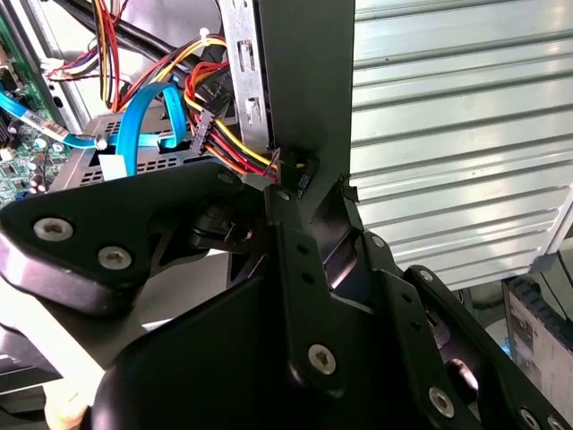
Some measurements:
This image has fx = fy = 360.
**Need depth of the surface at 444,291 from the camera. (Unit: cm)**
11.3 cm

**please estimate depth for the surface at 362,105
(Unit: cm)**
35.1 cm

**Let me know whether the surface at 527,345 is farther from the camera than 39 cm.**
Yes

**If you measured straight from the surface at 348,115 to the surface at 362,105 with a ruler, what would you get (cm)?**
20.9 cm

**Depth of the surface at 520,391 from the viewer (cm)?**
8.3 cm

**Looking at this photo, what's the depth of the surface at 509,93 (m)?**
0.375 m

